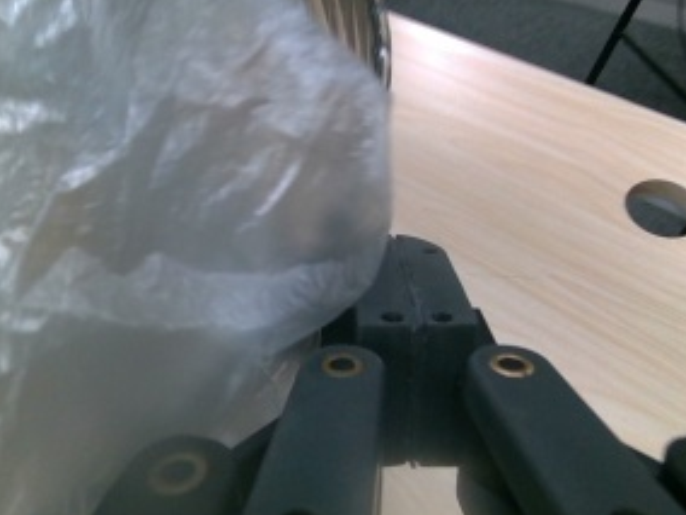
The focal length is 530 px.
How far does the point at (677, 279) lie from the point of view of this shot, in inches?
13.2

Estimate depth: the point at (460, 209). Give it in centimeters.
38.2

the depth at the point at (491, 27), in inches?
58.7

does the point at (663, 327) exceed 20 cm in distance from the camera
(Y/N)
Y

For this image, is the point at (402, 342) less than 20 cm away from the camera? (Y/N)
Y

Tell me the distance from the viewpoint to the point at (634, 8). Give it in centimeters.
108.5

